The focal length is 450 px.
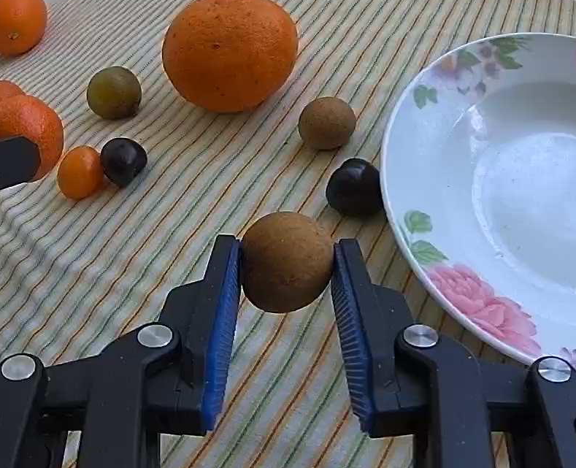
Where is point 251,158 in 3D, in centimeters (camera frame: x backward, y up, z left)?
(-21.8, 3.7, 1.8)

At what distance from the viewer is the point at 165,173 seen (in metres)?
0.219

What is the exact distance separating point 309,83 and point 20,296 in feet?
0.629

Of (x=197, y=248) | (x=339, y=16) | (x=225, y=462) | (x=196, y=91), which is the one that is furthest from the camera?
(x=339, y=16)

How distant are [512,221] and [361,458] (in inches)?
4.33

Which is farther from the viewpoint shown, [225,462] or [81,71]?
[81,71]

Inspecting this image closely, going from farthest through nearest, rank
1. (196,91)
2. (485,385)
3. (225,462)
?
(196,91)
(225,462)
(485,385)

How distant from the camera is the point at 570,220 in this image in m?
0.165

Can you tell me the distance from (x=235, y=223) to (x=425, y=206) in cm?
8.2

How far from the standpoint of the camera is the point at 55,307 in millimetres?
184

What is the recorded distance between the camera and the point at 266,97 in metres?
0.222

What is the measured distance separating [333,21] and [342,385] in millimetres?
228

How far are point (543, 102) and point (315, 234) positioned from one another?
0.156m

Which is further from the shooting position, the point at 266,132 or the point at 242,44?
the point at 266,132

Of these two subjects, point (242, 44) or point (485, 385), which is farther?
point (242, 44)

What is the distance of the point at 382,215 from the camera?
0.190 m

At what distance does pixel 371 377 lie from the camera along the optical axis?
0.076 metres

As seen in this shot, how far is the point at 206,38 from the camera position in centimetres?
19.7

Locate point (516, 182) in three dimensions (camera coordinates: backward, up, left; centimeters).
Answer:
(-18.0, 1.9, -10.1)

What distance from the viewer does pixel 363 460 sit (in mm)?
137

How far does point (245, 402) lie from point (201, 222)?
3.31 inches

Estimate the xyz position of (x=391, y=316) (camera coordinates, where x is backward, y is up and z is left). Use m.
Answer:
(-0.089, -0.017, -0.021)

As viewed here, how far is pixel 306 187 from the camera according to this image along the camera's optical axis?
0.203 meters
